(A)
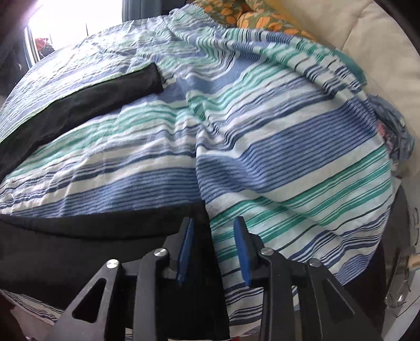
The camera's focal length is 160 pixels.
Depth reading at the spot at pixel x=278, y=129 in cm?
15.9 cm

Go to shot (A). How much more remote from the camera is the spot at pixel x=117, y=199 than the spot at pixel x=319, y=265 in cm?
9.4 cm

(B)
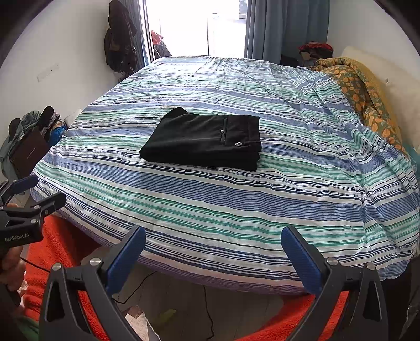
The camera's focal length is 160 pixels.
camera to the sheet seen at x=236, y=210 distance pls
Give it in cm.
34.5 cm

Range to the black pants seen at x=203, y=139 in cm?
43.7 cm

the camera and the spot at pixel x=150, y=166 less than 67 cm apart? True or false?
true

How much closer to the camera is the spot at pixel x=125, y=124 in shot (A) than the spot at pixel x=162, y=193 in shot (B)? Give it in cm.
15.5 cm

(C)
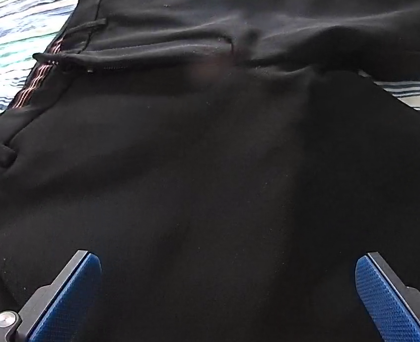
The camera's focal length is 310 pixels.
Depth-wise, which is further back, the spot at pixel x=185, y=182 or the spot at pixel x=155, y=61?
the spot at pixel x=155, y=61

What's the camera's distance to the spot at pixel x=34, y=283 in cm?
14.5 cm

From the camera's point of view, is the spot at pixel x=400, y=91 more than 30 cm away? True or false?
false

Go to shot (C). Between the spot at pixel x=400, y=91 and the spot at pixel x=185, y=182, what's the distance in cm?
14.9 cm

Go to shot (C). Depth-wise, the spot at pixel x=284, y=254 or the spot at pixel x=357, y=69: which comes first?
the spot at pixel x=284, y=254

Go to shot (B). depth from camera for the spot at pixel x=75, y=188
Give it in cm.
36.8 cm

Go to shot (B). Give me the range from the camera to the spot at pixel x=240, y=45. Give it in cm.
179.0 cm

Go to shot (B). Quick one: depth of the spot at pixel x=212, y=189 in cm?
38.0 cm

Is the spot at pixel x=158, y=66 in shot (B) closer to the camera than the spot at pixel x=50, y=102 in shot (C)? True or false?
false

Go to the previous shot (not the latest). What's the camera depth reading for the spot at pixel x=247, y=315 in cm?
56.7 cm

